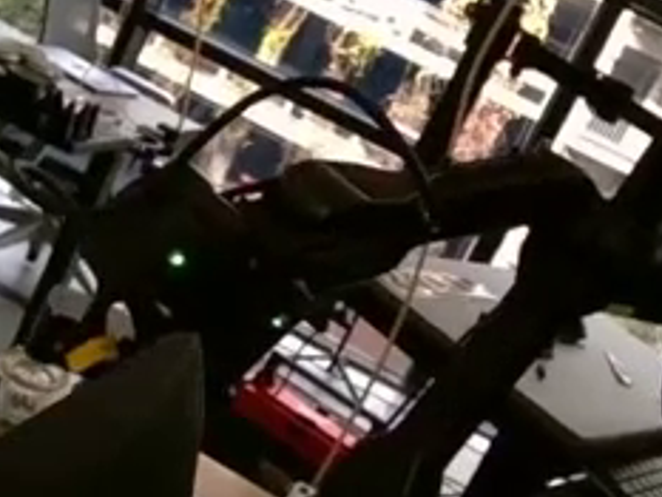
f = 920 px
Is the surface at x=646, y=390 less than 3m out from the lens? Yep.
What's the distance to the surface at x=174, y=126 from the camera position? Roughly 2.41m.
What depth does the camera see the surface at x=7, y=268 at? Roughly 2.84m.
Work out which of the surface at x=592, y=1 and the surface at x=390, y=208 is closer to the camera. The surface at x=390, y=208.
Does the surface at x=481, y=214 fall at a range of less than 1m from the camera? Yep.
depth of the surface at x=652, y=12 Roughly 3.10m.
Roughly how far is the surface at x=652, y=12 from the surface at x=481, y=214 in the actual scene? Roughly 2.83m.
